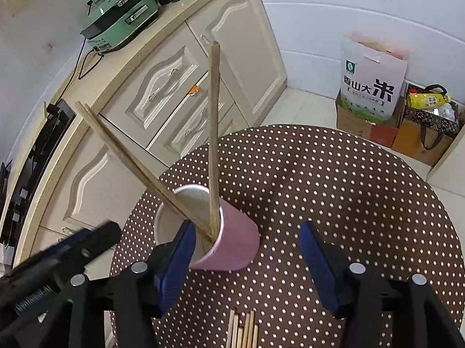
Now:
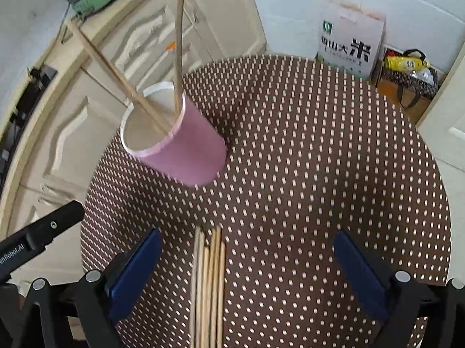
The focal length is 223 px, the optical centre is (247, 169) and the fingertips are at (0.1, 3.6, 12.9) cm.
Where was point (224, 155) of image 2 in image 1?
[257, 242]
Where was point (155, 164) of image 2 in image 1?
[195, 267]
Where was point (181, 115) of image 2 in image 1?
[219, 228]
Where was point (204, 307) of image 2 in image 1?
out of view
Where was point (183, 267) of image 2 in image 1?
[218, 335]
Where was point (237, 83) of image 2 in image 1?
[269, 162]
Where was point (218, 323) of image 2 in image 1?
out of view
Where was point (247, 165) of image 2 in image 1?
[281, 253]
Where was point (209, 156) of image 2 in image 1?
[243, 245]
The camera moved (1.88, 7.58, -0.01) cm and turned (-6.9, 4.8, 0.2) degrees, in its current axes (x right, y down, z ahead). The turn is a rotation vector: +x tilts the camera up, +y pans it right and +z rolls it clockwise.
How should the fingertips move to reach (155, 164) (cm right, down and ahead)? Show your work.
Match in image 1: (195, 267)
Lens distortion: too large to triangulate
Depth by eye ≈ 19.8 cm
Right of the camera ≈ -8.7 cm
Down from the camera ≈ -0.5 cm
Offset = (right, down, depth) − fingertips = (-8.7, -0.5, 19.8) − (0.1, 3.6, 12.9) = (-8.8, -4.1, 6.9) cm
Would the fingertips close on that exact spot? no
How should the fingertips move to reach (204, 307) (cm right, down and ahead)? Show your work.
Match in image 1: out of view, so can't triangulate
Depth by eye ≈ 21.8 cm
Right of the camera ≈ -4.9 cm
Down from the camera ≈ 16.0 cm
Offset = (right, down, depth) − fingertips = (-4.9, 16.0, 21.8) − (0.1, 3.6, 12.9) = (-5.0, 12.4, 8.9) cm
Would the fingertips close on that exact spot? no
